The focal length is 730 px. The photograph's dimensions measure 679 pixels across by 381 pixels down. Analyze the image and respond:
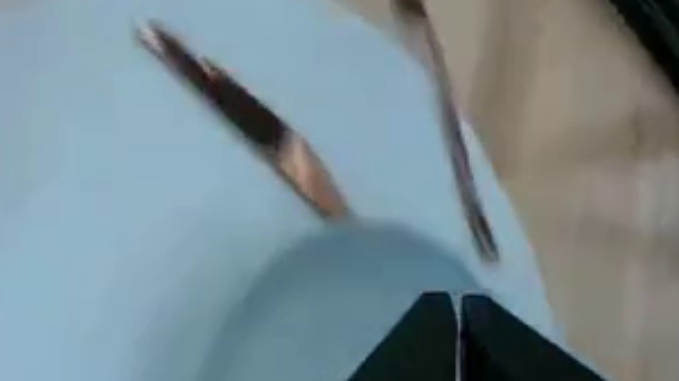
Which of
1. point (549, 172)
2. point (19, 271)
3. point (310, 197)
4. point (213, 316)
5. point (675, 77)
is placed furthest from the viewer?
point (675, 77)

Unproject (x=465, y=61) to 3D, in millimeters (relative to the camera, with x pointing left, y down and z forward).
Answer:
(-72, -72, 408)

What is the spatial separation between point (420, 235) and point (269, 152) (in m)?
0.09

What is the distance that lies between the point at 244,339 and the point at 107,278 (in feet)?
0.19

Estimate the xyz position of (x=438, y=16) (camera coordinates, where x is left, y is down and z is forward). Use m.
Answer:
(-0.055, -0.095, 0.399)

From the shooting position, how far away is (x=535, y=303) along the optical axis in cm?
40.9

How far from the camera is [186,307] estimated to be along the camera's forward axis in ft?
0.86

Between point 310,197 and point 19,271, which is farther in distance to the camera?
point 310,197

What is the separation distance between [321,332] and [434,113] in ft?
0.46

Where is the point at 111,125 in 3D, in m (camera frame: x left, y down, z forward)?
(0.078, -0.023, 0.258)

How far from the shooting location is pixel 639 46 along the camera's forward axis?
582 millimetres

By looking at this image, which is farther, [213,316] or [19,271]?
[213,316]

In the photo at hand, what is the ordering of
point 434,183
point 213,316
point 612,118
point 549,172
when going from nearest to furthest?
1. point 213,316
2. point 434,183
3. point 549,172
4. point 612,118

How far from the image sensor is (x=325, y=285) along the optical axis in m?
0.31

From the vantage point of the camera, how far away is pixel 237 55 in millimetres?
301

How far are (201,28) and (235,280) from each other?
10.0 centimetres

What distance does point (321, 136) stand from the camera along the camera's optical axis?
32.3cm

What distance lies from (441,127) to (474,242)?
0.207ft

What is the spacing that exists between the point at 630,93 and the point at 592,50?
0.06 meters

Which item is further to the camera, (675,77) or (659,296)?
(675,77)

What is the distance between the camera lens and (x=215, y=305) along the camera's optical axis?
271 millimetres

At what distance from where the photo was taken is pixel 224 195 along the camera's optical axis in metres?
0.28

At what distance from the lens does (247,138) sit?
296 millimetres
